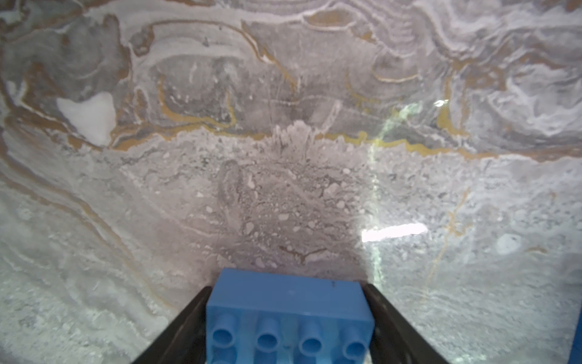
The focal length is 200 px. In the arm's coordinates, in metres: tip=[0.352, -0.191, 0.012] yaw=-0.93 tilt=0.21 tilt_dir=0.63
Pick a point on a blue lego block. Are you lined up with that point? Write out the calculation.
Blue lego block: at (277, 319)
Where the gripper would land: (289, 294)
Error right in the picture: about -0.004 m
Error up in the picture: about 0.007 m (measured in the arm's xy plane; from this camera angle, the point appears below the landing spot)
Picture right, in the arm's axes = (cos(yaw), sin(yaw)) = (cos(-0.93), sin(-0.93)) = (0.598, -0.802)
Picture up, in the arm's axes = (-sin(yaw), cos(yaw)) = (0.802, 0.598)
Move = error right * picture right + error up * picture up = -0.004 * (0.598, -0.802) + 0.007 * (0.802, 0.598) = (0.003, 0.007) m
New position = tip + move = (0.352, -0.191) + (0.003, 0.007) = (0.355, -0.184) m
Length of the move = sqrt(0.003^2 + 0.007^2) = 0.008 m
Lined up (within 0.02 m)? 0.008 < 0.02, so yes
